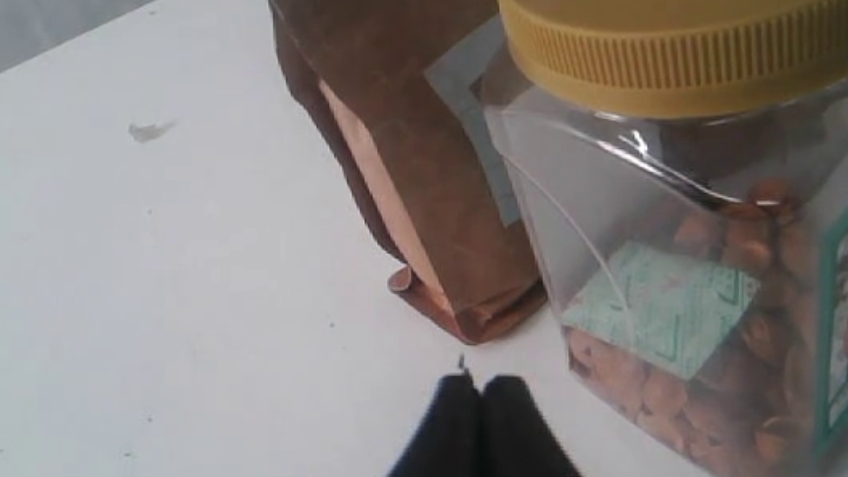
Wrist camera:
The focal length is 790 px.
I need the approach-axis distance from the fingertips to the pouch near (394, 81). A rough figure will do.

5 inches

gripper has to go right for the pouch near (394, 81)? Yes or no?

no

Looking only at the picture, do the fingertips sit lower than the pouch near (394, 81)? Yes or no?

yes

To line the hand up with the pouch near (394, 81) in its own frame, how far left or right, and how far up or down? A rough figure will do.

left: 1 inch; up: 1 inch

